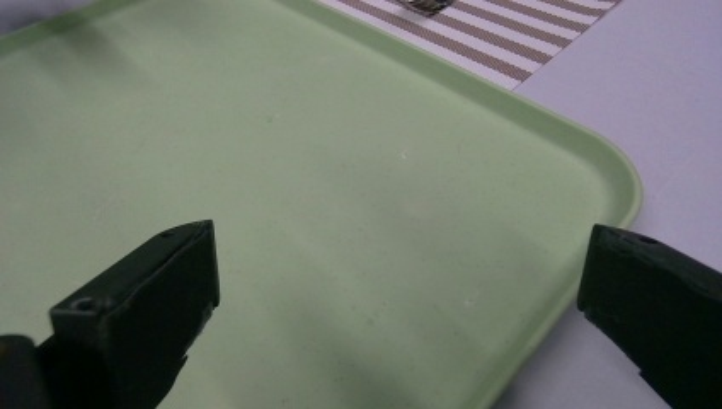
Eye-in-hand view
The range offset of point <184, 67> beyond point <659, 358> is eighteen centimetres.
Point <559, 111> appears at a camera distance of twenty centimetres.
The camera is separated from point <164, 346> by seven centimetres.
